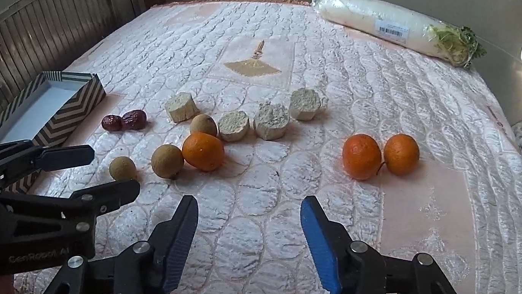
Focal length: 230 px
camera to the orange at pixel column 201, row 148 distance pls 7 inches.
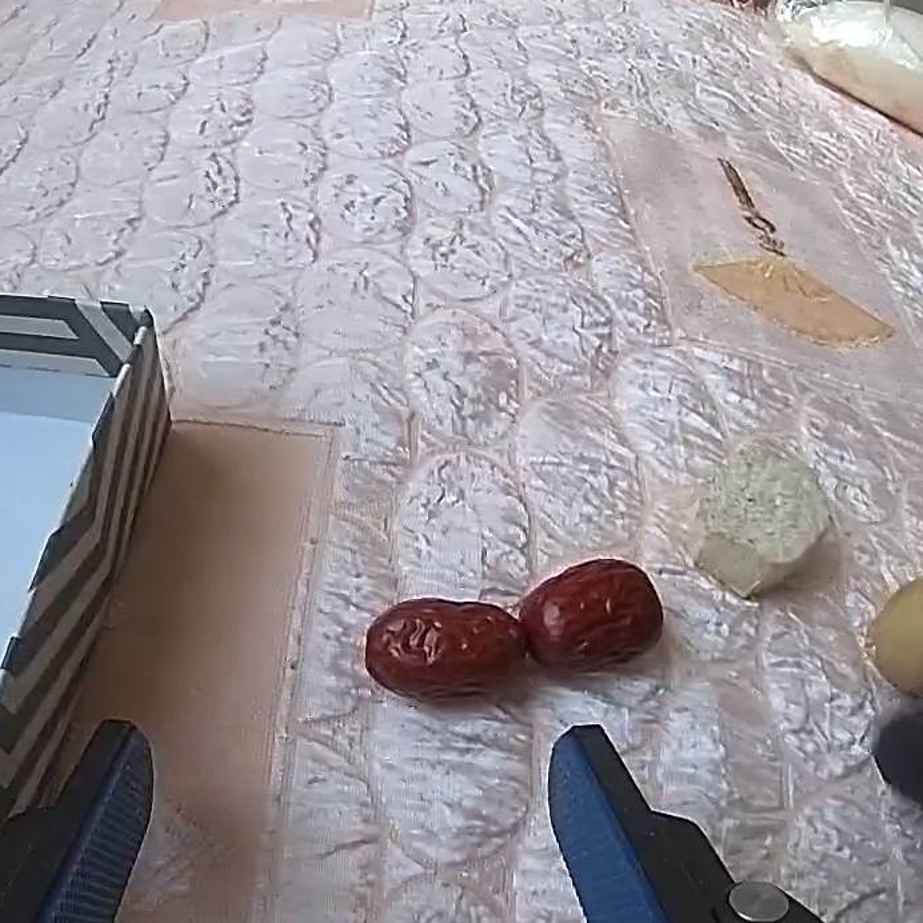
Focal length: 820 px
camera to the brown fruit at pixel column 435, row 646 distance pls 6 inches.
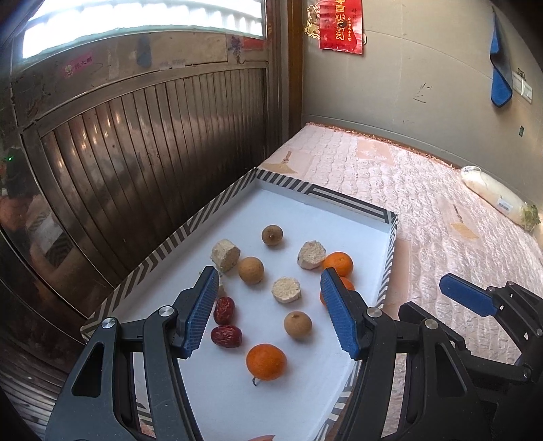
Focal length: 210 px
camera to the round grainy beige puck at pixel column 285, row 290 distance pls 7 inches.
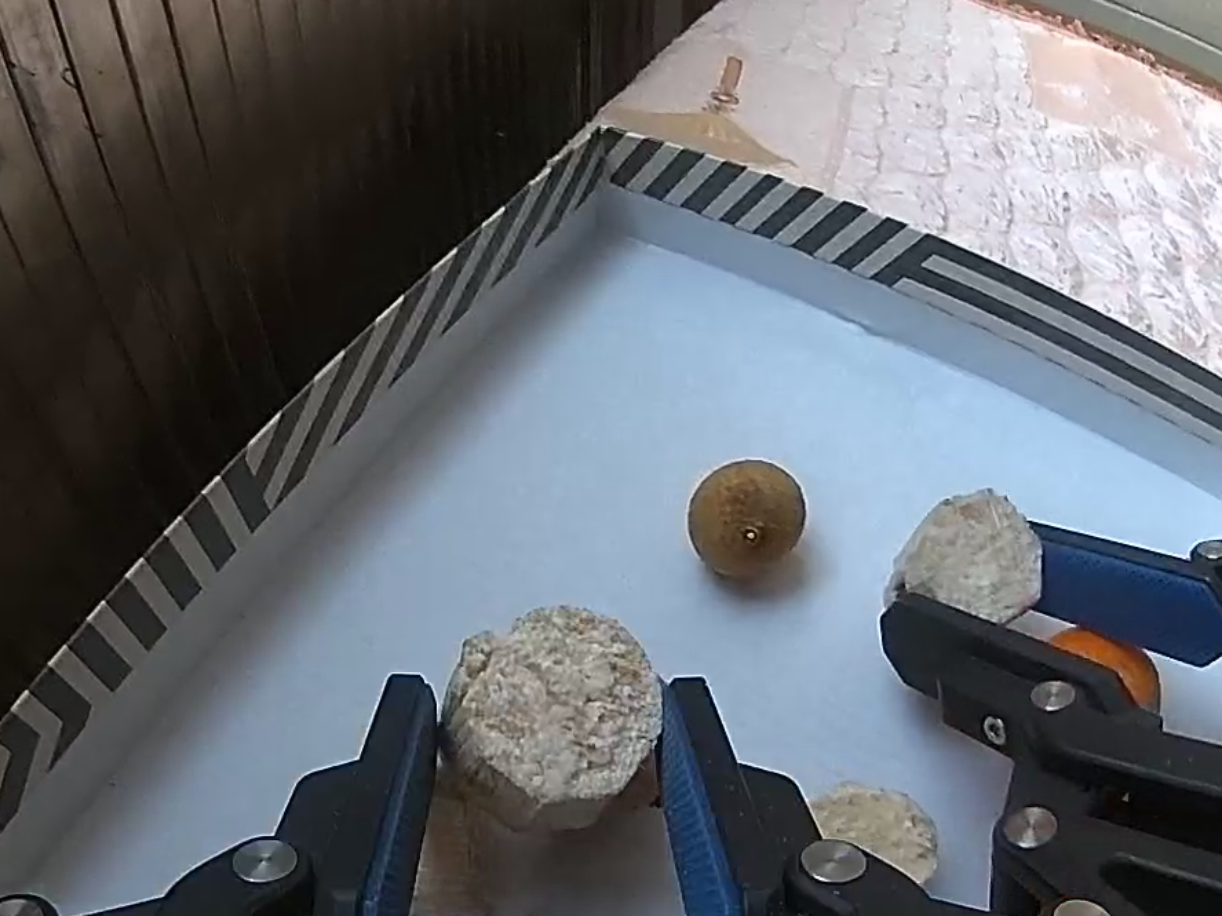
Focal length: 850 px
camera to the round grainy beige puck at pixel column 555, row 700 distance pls 5 inches.
